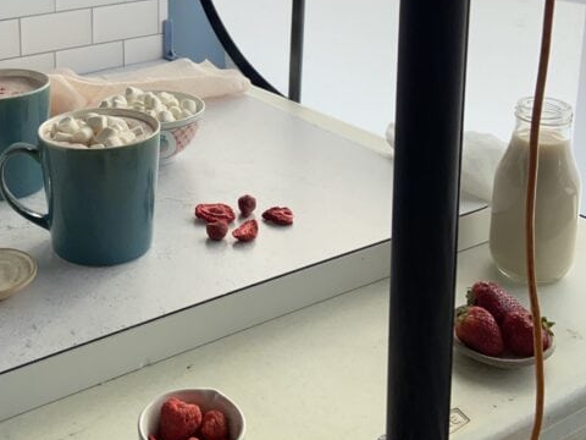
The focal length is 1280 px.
Query: Give me the width of the teal mug @ x=92, y=192, please. (in cm)
Result: 12.1 centimetres
Query: Could you tell me how long the glass milk bottle is in the real world, in cm?
Result: My estimate is 14.2 centimetres.
Query: Measured side to side, is the glass milk bottle larger than 20 centimetres?
Result: No
Query: Estimate depth: the metal rod @ x=431, y=127. (in cm)
Result: 65.1 centimetres, roughly.
Query: Work out how far the teal mug @ x=92, y=192 is from the camera's viewpoint. (in cm)
Result: The teal mug @ x=92, y=192 sits about 94.1 centimetres away.
